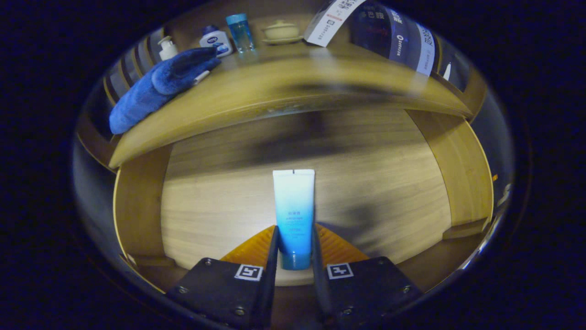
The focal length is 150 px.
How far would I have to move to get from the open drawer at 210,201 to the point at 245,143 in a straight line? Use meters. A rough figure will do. 0.11 m
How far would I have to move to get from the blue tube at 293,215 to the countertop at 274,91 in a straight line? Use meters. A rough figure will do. 0.12 m
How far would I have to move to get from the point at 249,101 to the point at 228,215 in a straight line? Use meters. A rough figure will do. 0.16 m
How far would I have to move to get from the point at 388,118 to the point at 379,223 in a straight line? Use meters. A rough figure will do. 0.21 m
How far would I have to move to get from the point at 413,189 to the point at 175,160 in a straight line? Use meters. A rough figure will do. 0.40 m
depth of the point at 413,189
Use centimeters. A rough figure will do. 17 cm
